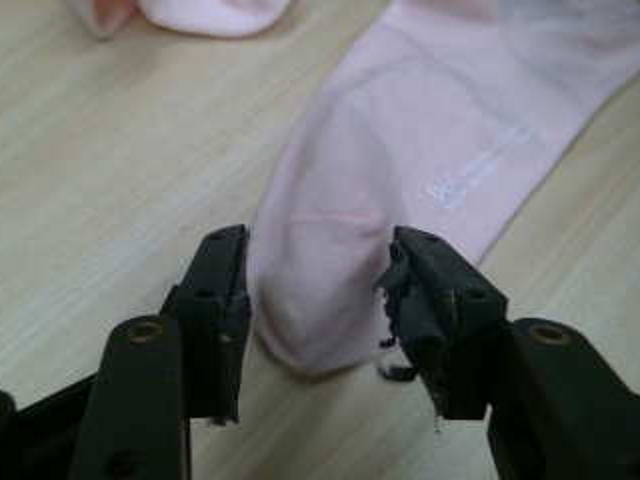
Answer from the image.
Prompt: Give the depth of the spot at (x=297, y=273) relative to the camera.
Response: 10.9 centimeters.

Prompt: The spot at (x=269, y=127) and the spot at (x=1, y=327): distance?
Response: 9.9 centimeters.

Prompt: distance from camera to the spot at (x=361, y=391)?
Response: 11.7 centimeters.

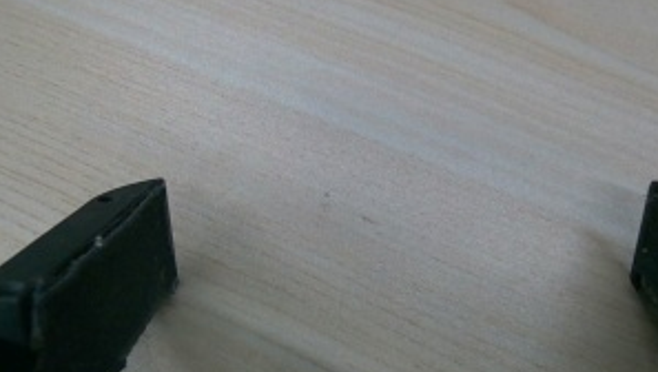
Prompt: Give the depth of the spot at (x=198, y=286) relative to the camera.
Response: 10.6 centimeters.

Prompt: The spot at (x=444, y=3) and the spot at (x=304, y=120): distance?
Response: 5.4 centimeters.

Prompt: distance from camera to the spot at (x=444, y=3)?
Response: 13.3 centimeters.

